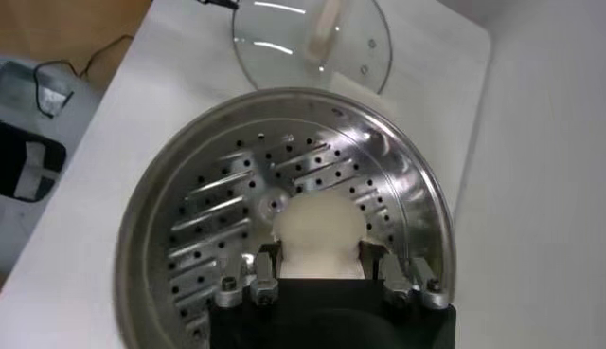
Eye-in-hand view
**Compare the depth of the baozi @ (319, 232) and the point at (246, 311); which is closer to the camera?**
point at (246, 311)

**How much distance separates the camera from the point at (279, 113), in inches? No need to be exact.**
13

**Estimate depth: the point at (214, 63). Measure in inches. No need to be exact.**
19

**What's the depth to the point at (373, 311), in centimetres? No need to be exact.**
14

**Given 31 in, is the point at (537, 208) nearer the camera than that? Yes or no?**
yes

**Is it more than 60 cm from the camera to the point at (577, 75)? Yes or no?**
no

